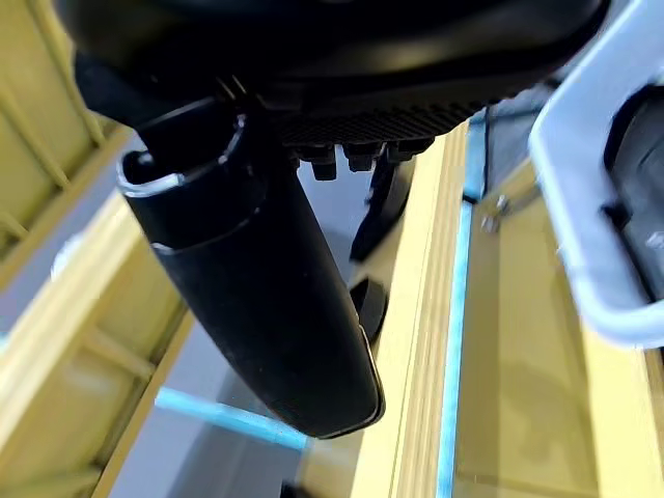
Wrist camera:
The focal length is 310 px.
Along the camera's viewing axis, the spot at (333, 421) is 4 in out.
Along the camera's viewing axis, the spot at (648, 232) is 14 in out.
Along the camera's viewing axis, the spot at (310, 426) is 3 in out.
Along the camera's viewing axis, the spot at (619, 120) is 17 in out.
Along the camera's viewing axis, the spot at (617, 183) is 16 in out.
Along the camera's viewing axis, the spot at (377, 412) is 4 in out.
